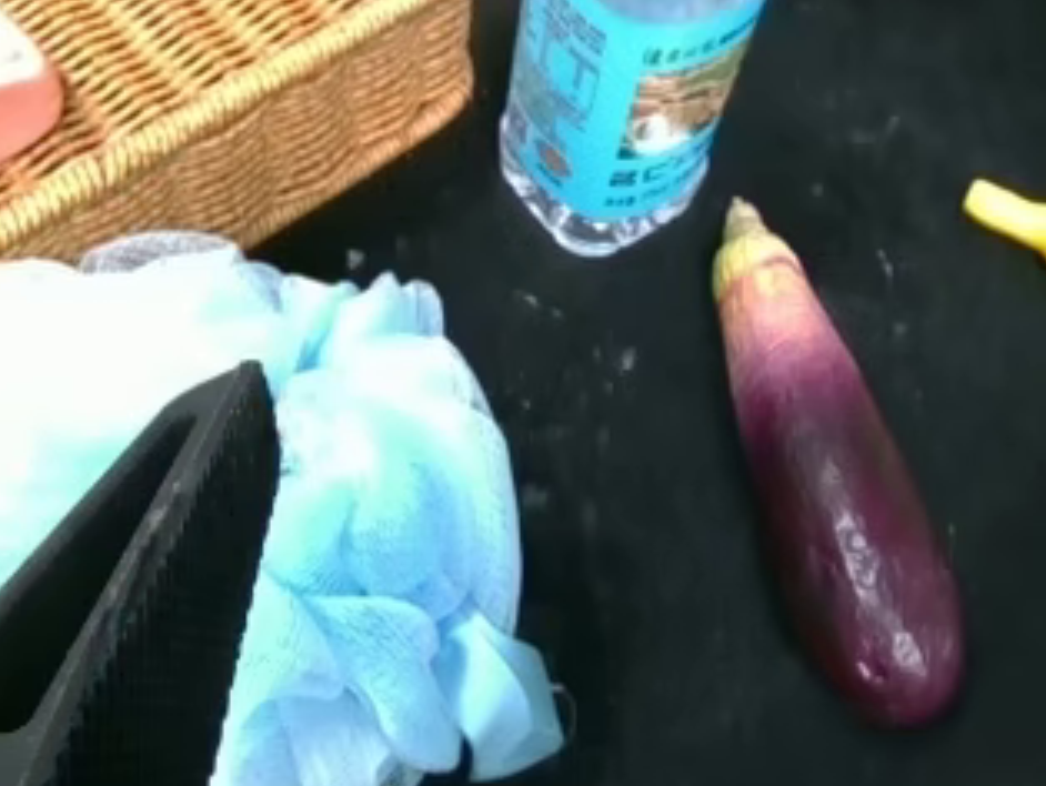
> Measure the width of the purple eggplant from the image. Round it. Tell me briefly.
Probably around 0.04 m.
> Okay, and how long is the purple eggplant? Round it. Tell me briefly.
I'd say 0.15 m.
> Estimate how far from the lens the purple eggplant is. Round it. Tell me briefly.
0.28 m, roughly.
